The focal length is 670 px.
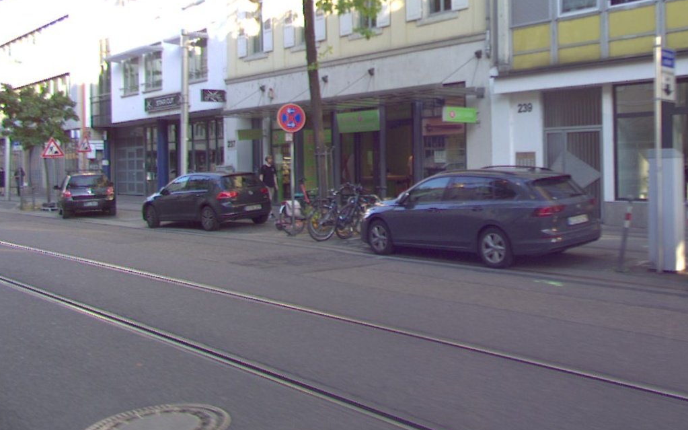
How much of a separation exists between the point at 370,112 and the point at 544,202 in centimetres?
1136

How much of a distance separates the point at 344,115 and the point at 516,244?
12.3 metres

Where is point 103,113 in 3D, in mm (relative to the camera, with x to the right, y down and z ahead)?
(-12003, -5123, 36343)

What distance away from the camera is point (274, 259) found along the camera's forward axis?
38.7 ft

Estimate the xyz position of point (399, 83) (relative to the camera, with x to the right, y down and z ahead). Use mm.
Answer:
(1587, -3578, 18691)

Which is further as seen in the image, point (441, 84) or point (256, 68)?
point (256, 68)

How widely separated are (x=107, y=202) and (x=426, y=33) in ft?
41.6

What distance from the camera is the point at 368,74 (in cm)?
1952

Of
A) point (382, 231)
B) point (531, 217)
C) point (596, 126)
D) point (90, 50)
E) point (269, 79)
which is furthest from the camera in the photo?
point (90, 50)

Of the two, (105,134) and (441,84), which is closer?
(441,84)

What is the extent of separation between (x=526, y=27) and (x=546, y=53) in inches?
33.8

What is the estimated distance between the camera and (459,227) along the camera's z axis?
10.4 metres

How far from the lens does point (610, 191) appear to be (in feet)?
45.5

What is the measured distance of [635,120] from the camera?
1433 centimetres

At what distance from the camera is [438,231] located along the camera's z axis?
10.8m

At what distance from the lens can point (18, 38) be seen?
45.2 m

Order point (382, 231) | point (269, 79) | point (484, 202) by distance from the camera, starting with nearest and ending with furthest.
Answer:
point (484, 202)
point (382, 231)
point (269, 79)

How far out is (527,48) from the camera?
50.0ft

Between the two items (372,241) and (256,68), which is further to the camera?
(256,68)

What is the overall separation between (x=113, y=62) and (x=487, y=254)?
2755 cm

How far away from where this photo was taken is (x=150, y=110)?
30906mm

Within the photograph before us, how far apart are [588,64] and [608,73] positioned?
0.63 m

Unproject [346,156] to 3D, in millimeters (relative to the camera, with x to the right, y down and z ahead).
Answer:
(149, -1929, 22921)
